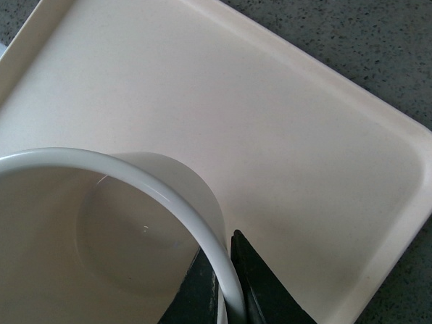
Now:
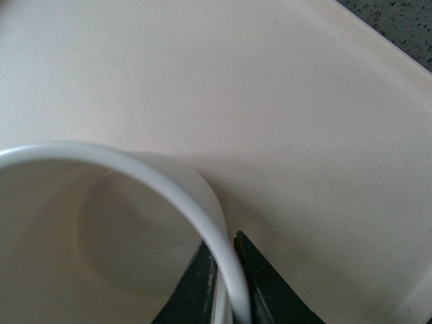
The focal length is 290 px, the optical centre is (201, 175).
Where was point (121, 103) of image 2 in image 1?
[127, 127]
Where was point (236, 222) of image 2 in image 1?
[222, 214]
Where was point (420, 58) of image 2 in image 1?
[357, 77]
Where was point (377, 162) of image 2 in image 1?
[331, 159]
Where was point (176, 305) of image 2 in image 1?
on the gripper
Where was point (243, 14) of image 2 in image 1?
[217, 54]
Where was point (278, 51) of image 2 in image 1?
[246, 79]
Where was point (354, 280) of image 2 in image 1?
[321, 256]
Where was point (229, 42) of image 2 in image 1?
[208, 75]
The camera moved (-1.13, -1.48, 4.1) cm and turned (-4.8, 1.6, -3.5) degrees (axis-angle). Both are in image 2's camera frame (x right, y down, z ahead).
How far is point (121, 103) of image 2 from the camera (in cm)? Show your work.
Same point in image 1: (127, 127)
Lens distortion: small
Corrected for the turn = (127, 127) rotated by (4.8, -1.6, 3.5) degrees = (121, 96)
Parallax in y = 96 − 103 = -7 px, too small to triangulate
Depth ≈ 16.1 cm
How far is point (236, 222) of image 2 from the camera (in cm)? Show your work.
Same point in image 1: (222, 214)
Lens distortion: small
Corrected for the turn = (222, 214) rotated by (4.8, -1.6, 3.5) degrees = (212, 190)
Parallax in y = 190 − 222 = -32 px
Pixels from centre = 190 − 175 = 15 px
Depth = (focal length × move down − pixels from centre × move ahead) / parallax = (290 × (-1.48) − 15 × 4.1) / (-32) = (-429.2 − 61.5) / (-32) = -490.7 / (-32) = 15.3 cm
